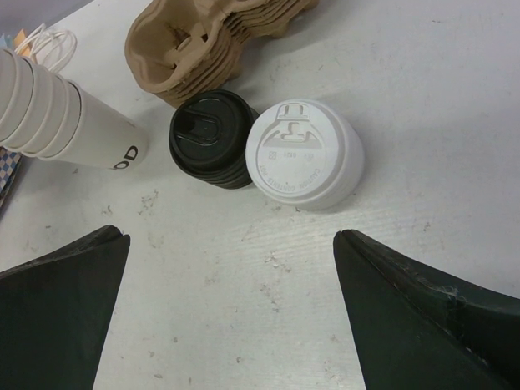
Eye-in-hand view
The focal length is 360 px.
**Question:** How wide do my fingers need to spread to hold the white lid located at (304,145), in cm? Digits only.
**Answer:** 10

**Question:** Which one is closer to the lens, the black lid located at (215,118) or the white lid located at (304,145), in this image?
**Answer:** white lid

